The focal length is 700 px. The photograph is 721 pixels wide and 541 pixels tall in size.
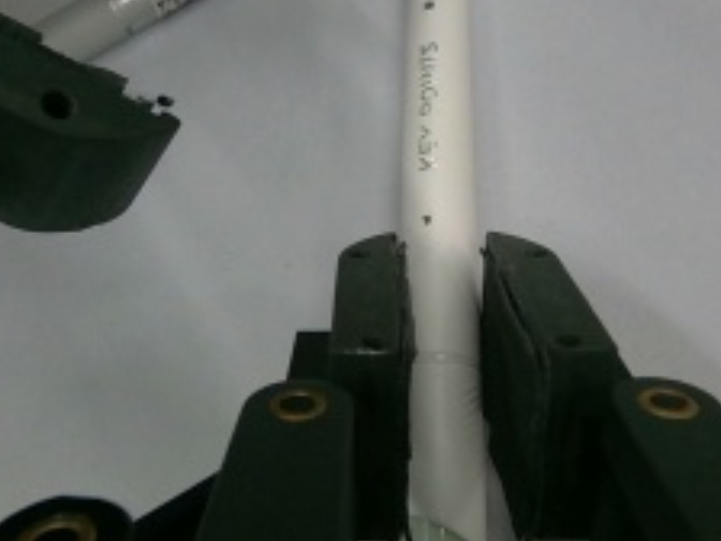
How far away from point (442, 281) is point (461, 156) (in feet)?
0.08

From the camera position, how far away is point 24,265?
0.14m

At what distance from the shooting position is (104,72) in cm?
7.1

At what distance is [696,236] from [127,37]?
128 millimetres

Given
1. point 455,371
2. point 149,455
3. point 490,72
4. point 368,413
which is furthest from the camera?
point 490,72

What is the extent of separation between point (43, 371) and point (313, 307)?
0.05 meters

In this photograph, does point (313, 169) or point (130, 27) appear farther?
point (130, 27)

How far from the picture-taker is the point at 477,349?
3.67 inches

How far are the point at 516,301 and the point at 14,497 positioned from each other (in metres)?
0.09

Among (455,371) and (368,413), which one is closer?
(368,413)

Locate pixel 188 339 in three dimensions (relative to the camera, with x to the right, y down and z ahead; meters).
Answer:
(-0.030, 0.012, 0.122)

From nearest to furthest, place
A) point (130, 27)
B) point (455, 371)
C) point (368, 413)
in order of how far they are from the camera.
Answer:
point (368, 413) → point (455, 371) → point (130, 27)

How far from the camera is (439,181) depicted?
0.10m

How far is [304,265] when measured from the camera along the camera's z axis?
125mm

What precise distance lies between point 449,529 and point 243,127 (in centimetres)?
8.9

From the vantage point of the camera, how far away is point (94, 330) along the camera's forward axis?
0.13 meters

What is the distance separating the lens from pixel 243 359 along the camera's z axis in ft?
0.39

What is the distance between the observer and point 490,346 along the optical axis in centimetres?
8.8

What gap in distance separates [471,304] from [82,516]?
0.191 ft

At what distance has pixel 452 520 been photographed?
0.282 ft

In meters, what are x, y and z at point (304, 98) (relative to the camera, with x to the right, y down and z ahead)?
(-0.011, -0.035, 0.142)

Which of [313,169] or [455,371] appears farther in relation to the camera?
[313,169]

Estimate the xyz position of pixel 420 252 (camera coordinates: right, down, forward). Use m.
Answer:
(0.009, -0.003, 0.100)
